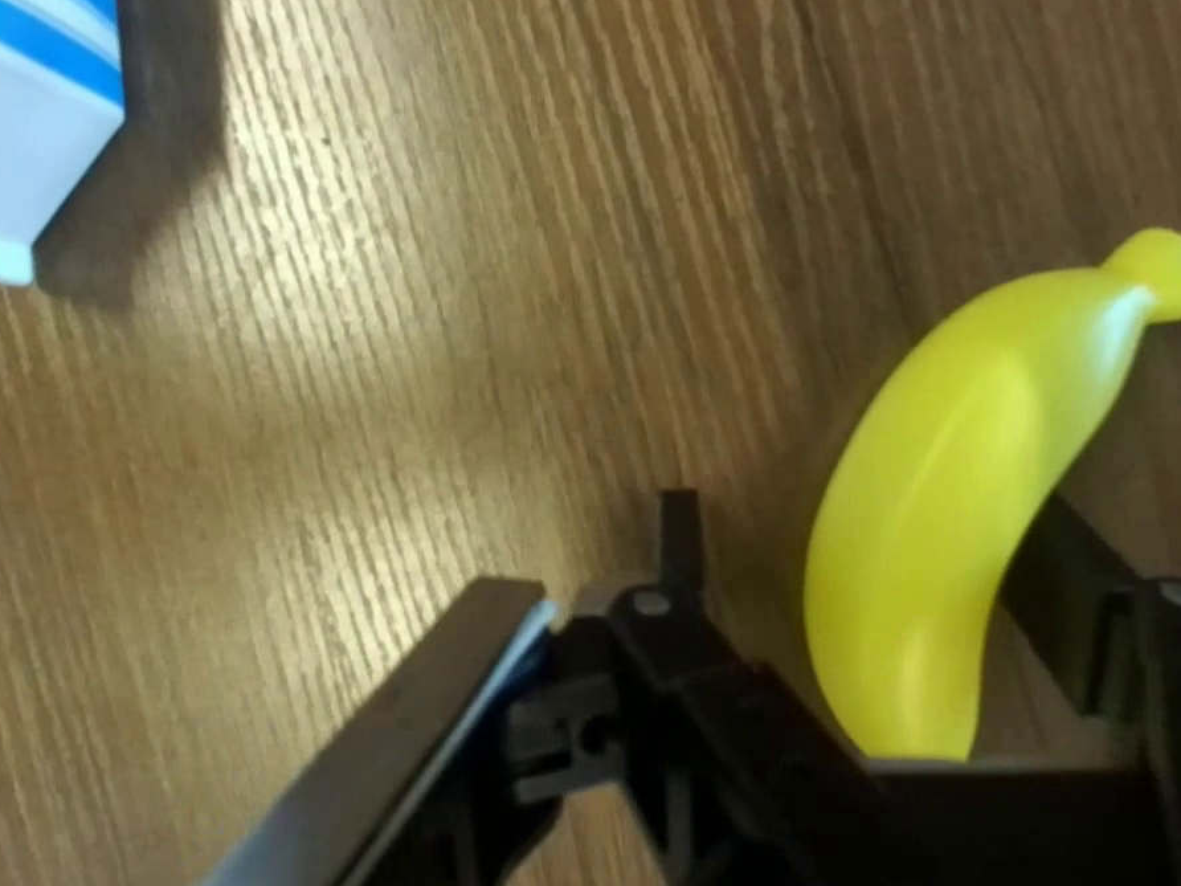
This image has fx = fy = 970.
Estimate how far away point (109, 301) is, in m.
0.173
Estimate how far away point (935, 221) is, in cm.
17.6
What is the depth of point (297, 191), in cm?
17.3
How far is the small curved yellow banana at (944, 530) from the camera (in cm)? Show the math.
Actual span ≈ 8.5 cm
Edge pixels: (841, 720), (1088, 267)
Span in the image = √((1088 − 841)² + (720 − 267)²) = 516 px
Distance from the camera = focal length × actual span / span in the image = 970 × 8.5 / 516 = 16.0 cm
